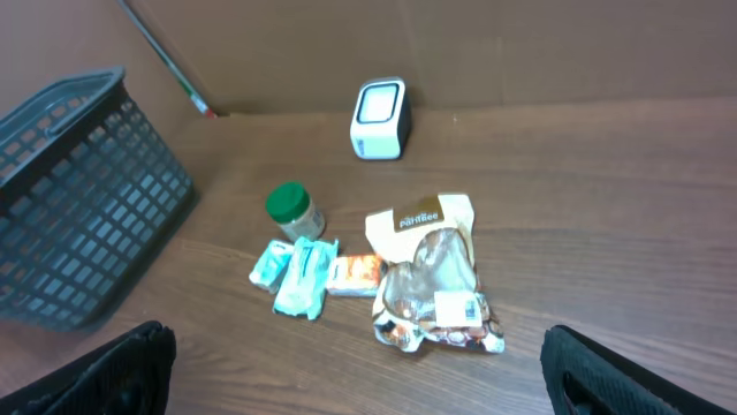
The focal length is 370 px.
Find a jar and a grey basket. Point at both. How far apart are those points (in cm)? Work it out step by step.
Jar: at (293, 211), depth ≈ 55.0 cm
Grey basket: at (96, 183), depth ≈ 59.6 cm
Gap across the image ≈ 33.0 cm
Depth gap = 59.6 − 55.0 = 4.6 cm
Straight-line distance = √(gap across the image² + depth gap²) = √(33.0² + 4.6²) = 33.3 cm
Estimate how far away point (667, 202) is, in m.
0.444
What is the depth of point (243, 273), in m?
0.614
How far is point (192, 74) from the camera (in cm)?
98.1
